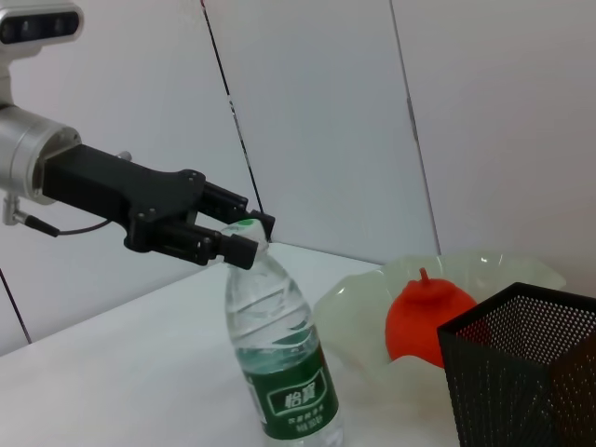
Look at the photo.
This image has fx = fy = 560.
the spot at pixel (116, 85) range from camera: 830 millimeters
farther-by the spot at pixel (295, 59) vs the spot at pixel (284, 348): 357 millimeters
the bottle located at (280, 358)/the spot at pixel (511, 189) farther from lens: the spot at pixel (511, 189)
